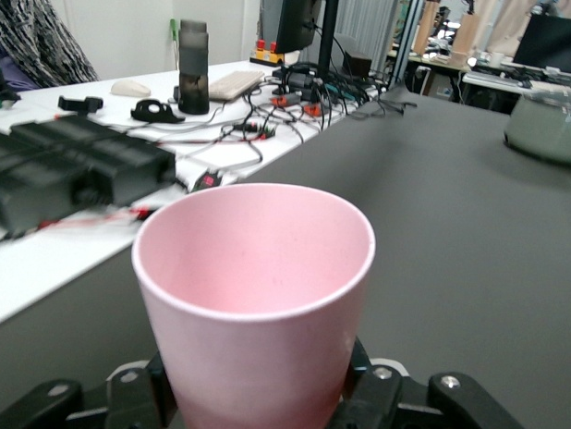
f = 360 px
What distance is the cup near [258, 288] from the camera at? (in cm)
It's roughly 15.4 cm from the lens.

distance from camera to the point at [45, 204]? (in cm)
It's about 44.9 cm away.

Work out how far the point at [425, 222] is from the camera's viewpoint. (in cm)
Somewhere near 58.2 cm.

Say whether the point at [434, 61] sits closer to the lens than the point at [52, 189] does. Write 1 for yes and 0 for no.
0

